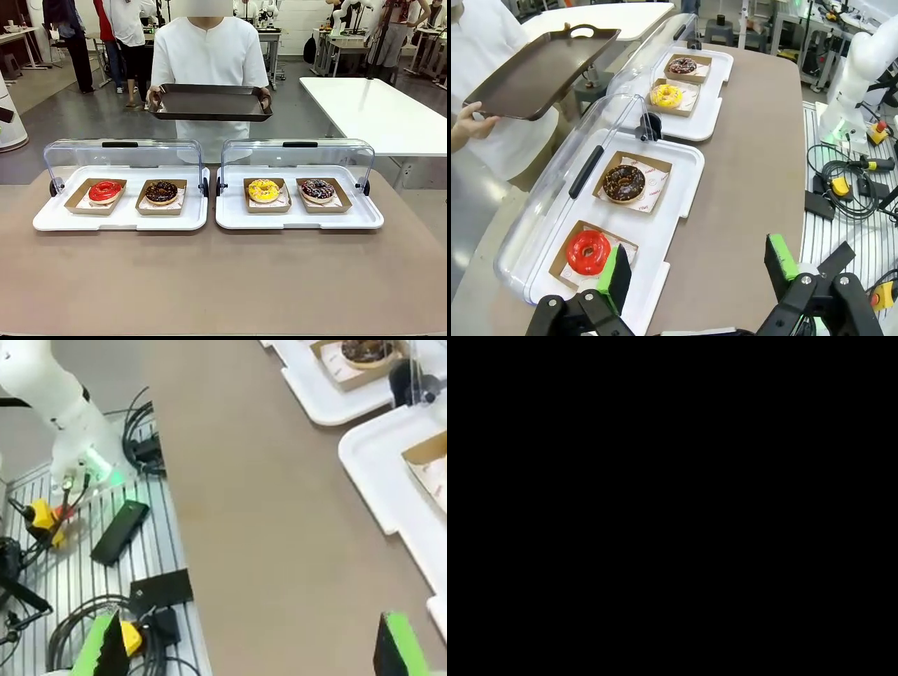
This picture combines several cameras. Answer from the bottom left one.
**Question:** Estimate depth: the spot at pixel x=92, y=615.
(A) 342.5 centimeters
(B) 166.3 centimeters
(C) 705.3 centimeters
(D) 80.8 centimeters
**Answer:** D

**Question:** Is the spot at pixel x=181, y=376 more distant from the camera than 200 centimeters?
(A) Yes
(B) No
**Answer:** B

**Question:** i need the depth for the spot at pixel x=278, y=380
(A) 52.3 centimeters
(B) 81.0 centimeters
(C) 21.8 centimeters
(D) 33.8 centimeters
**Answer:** B

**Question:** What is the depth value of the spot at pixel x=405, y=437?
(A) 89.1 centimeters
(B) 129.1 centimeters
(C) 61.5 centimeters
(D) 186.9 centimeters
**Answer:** C

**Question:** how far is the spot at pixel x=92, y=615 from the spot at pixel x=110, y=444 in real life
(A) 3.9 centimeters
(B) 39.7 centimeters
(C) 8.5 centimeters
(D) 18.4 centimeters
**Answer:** B

